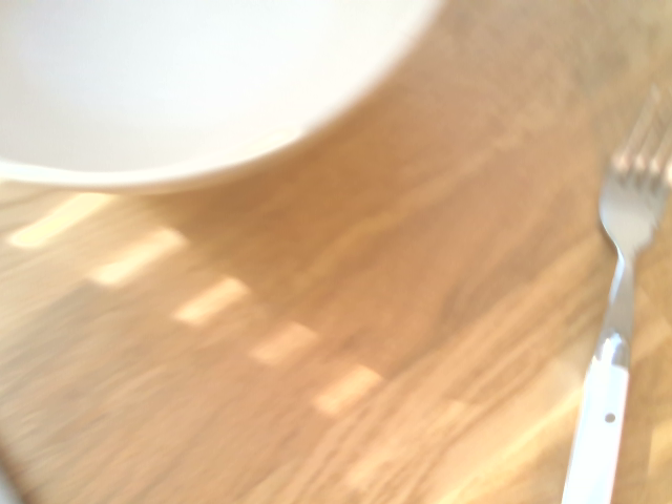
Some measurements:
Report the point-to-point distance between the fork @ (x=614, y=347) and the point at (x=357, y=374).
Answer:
That's roughly 3.9 inches.
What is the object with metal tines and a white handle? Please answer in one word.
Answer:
Fork
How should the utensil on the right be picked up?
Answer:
Grip it by its white handle and keep clear of the pointed tines.
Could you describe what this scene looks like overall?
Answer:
A white, rounded dish sits at the upper left of a wooden surface, and a fork with a white handle lies on the right. Several bright patches of light fall across the wood near the dish. The picture is somewhat blurry.
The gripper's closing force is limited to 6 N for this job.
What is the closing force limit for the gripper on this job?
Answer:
6 N
